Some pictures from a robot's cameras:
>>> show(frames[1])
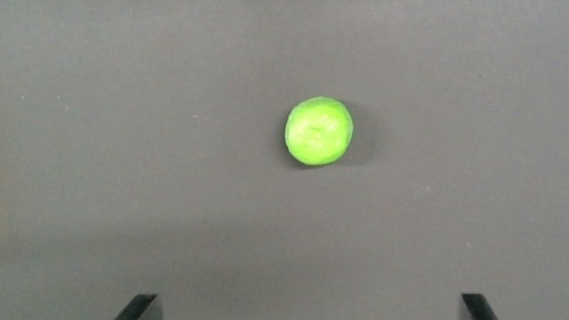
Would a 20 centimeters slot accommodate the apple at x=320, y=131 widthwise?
yes
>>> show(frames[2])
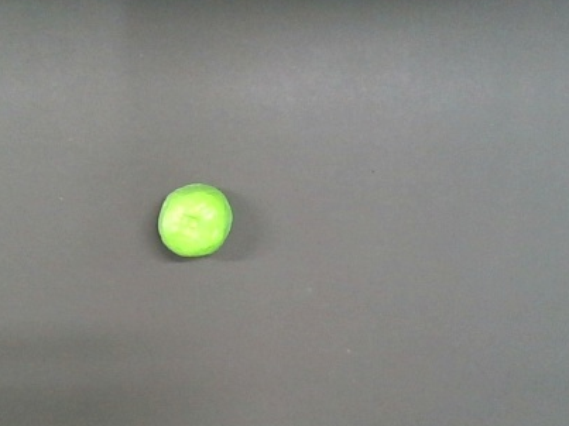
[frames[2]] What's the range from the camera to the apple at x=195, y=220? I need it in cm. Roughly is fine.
About 52 centimeters from the camera.
